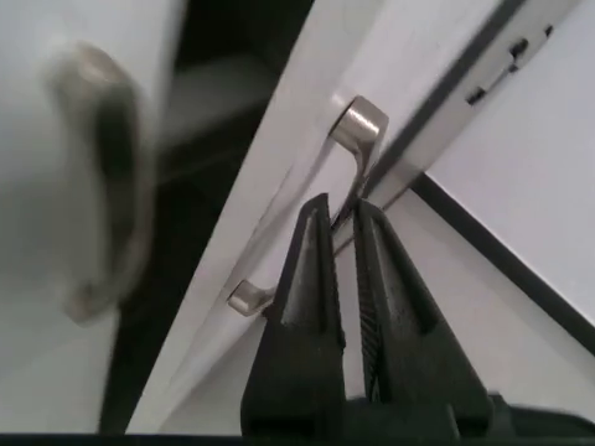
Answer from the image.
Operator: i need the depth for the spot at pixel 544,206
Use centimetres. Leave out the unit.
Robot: 112.5
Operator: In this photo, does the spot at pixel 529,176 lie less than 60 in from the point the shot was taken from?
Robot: Yep.
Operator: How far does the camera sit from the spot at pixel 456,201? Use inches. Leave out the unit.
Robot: 50.4
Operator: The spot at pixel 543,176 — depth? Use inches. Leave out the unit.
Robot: 44.4
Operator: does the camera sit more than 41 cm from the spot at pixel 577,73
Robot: Yep.
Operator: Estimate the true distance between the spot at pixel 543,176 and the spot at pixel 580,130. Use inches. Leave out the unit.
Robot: 5.9
